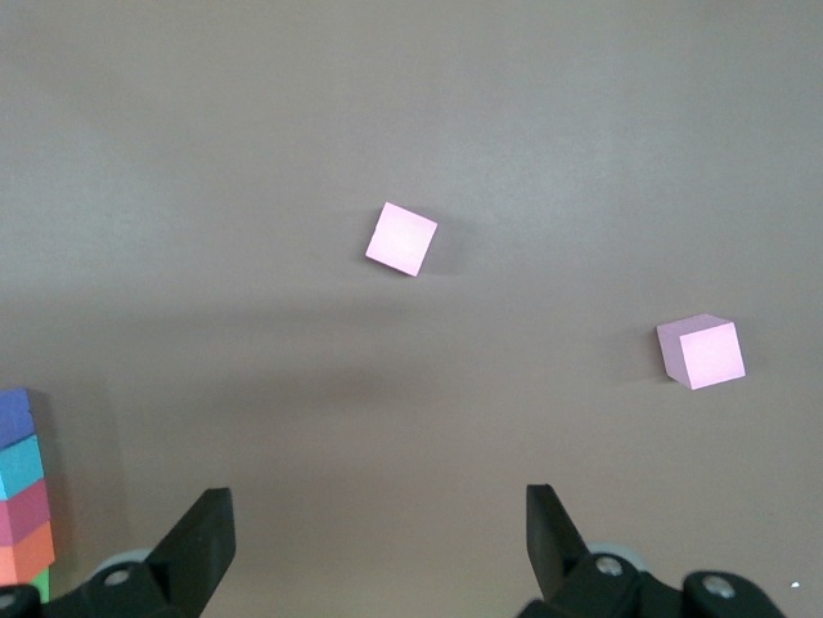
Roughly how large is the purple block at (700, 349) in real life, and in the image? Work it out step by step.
Actual size ~ 7.9 cm
Endpoints: (693, 317), (709, 385)
Size in the image = sqrt((709 - 693)**2 + (385 - 317)**2) = 70 px
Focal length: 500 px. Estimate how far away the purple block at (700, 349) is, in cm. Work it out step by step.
Depth = focal length * actual size / size in the image = 500 * 7.9 / 70 = 56.4 cm
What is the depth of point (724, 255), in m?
0.573
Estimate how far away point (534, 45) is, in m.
0.551
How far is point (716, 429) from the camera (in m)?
0.603
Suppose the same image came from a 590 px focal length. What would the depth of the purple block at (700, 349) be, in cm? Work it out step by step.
Depth = focal length * actual size / size in the image = 590 * 7.9 / 70 = 66.6 cm
